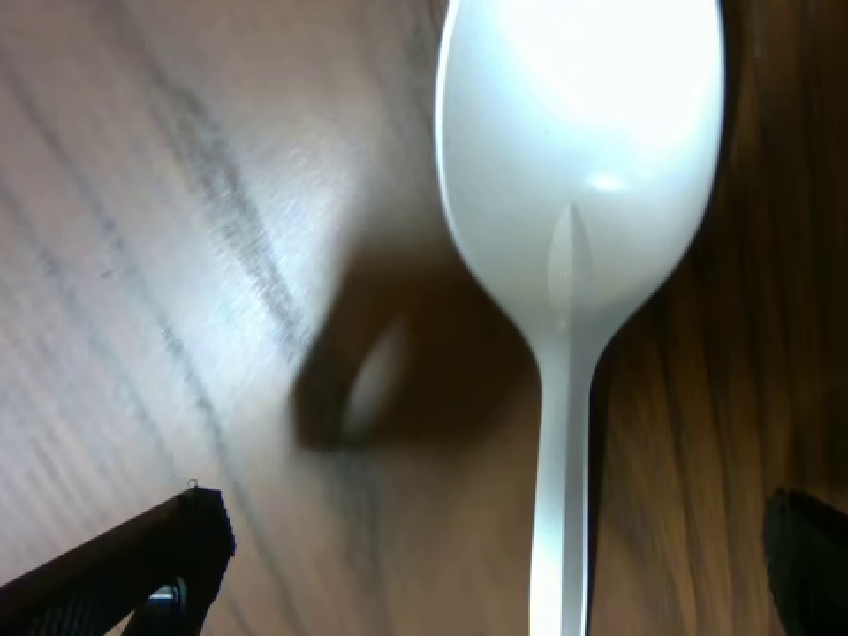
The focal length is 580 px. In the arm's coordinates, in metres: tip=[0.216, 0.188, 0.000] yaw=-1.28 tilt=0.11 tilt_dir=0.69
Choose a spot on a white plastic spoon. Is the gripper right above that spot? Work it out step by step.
White plastic spoon: at (582, 161)
Spot straight below the gripper: (487, 468)
Gap right in the image ≈ 0.013 m
Gap up in the image ≈ 0.058 m
Image right, in the arm's axes = (cos(yaw), sin(yaw)) = (cos(-1.28), sin(-1.28)) = (0.287, -0.958)
Image up, in the arm's axes = (-sin(yaw), cos(yaw)) = (0.958, 0.287)
Move = gap right × image right + gap up × image up = 0.013 × (0.287, -0.958) + 0.058 × (0.958, 0.287) = (0.059, 0.004) m
Goal = tip + move = (0.216, 0.188) + (0.059, 0.004) = (0.275, 0.192) m
Distance to move = √(0.059² + 0.004²) = 0.059 m
Lined up (within 0.02 m)? 0.059 ≥ 0.02, so no
